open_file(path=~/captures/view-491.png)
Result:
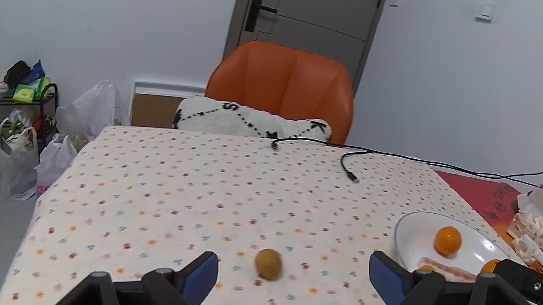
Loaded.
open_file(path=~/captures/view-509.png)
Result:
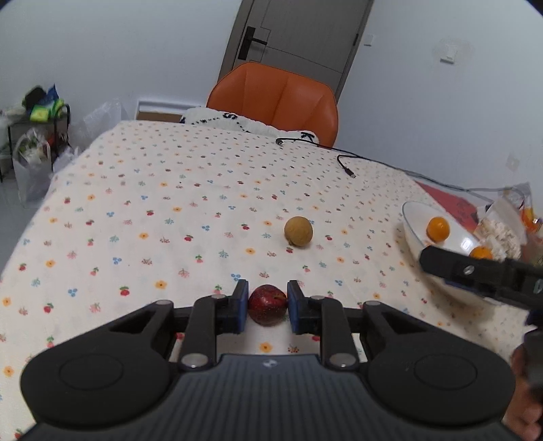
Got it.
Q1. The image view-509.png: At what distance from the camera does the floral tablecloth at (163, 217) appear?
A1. 20.7 cm.

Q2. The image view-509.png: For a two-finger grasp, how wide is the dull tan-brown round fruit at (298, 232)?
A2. 2.6 cm.

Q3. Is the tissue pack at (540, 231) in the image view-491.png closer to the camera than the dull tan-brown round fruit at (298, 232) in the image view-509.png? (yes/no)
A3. No.

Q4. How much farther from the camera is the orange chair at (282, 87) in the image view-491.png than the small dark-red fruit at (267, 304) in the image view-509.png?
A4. 80.4 cm.

